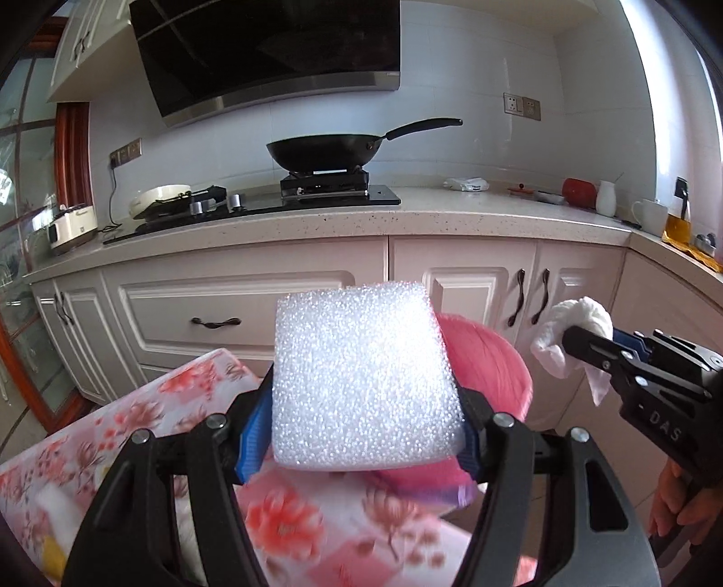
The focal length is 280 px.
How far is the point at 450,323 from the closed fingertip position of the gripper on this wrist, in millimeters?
273

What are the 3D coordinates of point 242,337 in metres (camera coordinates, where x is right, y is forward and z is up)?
(-0.258, 0.570, -0.090)

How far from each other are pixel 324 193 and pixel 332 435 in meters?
0.616

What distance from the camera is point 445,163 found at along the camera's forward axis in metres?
0.905

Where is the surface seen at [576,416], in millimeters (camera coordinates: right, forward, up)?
(698, 631, -385)

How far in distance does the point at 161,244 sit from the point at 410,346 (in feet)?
1.813

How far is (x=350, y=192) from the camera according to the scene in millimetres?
609

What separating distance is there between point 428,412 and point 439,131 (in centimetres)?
103.4

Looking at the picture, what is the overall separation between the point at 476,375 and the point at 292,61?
38.63 inches

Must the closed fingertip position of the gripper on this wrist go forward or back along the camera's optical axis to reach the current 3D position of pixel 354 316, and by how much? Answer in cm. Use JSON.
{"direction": "back", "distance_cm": 2.6}

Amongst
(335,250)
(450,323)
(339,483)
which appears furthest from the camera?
(335,250)

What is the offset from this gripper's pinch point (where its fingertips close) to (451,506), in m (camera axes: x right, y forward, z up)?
(0.089, 0.072, -0.168)

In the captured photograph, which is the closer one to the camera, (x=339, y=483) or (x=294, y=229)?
(x=339, y=483)

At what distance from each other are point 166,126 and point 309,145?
0.764 m

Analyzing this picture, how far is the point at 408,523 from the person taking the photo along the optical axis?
0.189 meters

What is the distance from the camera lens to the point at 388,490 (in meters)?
0.224

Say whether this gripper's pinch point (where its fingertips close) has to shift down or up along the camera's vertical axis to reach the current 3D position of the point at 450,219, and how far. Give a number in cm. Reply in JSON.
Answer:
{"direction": "up", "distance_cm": 15.9}

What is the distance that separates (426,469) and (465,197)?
0.624m

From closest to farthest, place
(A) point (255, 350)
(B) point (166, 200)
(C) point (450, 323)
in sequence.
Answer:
(C) point (450, 323) < (A) point (255, 350) < (B) point (166, 200)

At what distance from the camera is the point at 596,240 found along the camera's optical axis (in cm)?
41.5

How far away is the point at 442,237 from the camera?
45.4cm

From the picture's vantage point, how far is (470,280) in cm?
50.0

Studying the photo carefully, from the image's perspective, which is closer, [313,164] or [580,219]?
[580,219]

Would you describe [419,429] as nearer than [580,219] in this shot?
Yes

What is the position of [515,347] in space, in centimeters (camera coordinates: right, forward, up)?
(35.9, 56.5, -11.7)

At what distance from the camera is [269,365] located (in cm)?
59.7

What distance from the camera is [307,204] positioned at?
20.75 inches
